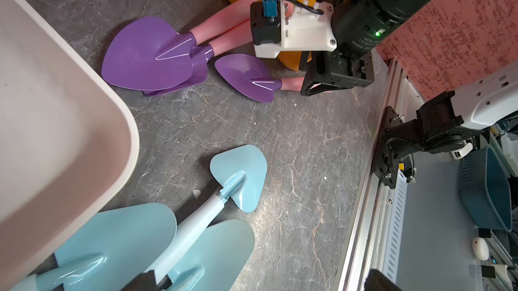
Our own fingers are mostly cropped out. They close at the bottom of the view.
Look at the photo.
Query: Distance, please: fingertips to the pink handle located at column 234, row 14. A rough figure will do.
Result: 30 centimeters.
